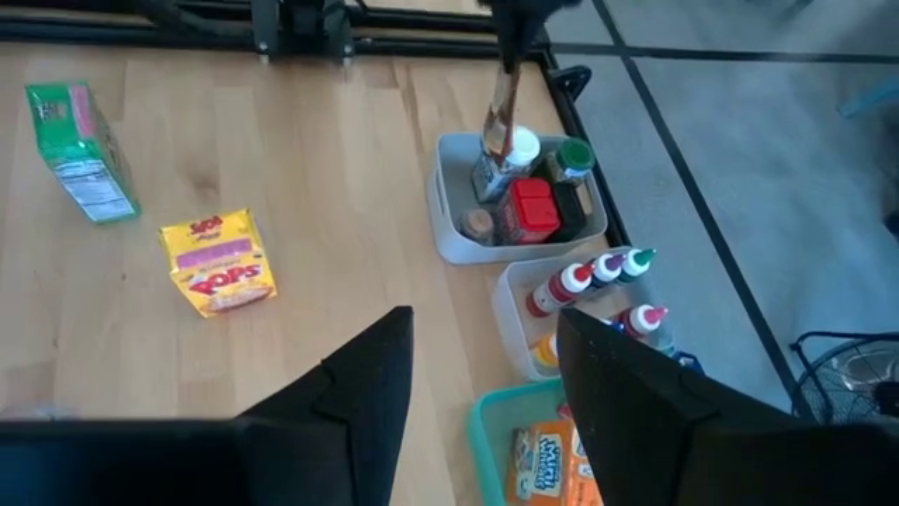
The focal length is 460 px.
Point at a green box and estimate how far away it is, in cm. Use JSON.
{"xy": [79, 149], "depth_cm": 36.1}
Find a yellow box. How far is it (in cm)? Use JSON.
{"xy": [222, 279], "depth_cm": 38.8}
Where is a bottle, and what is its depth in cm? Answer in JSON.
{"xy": [556, 293], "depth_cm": 49.1}
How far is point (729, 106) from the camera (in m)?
2.264
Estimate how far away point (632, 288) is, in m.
0.561
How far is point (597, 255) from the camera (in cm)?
53.2
